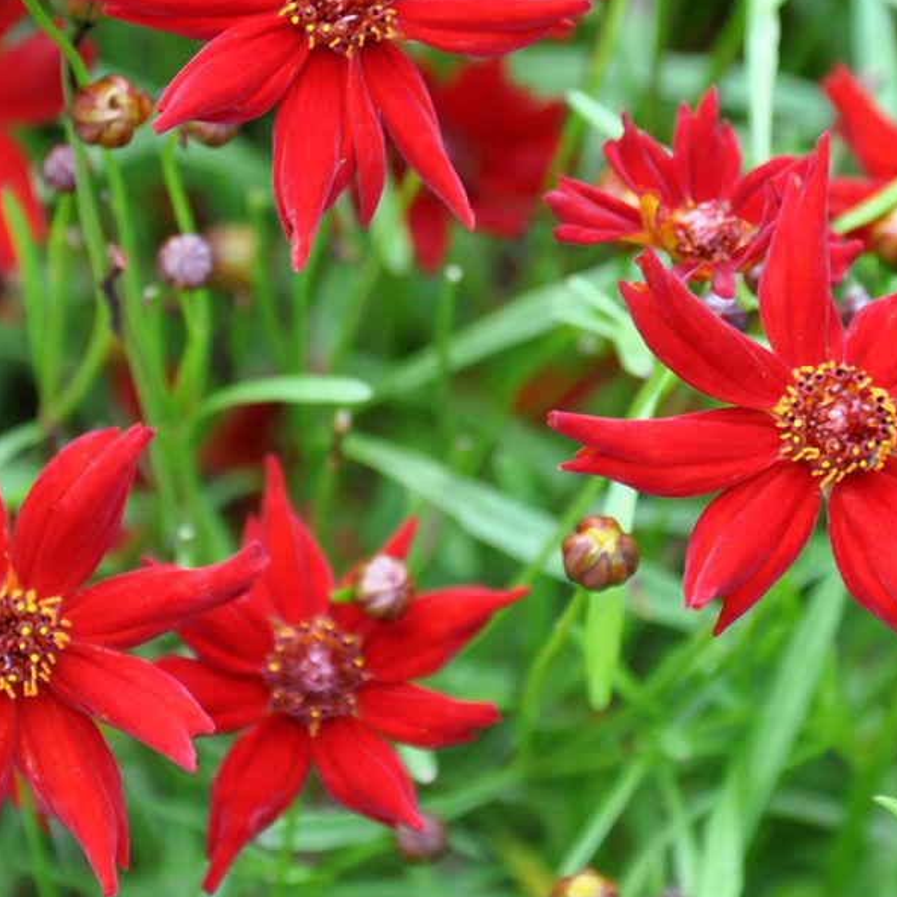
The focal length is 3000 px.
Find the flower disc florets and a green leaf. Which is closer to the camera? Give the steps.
Flower disc florets: at (837, 421), depth: about 25.9 cm
Green leaf: at (291, 392), depth: about 30.2 cm
Comparison: 25.9 < 30.2
Closer to the camera: flower disc florets
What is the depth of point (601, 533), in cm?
27.0
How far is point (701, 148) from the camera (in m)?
0.275
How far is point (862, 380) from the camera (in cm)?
26.1
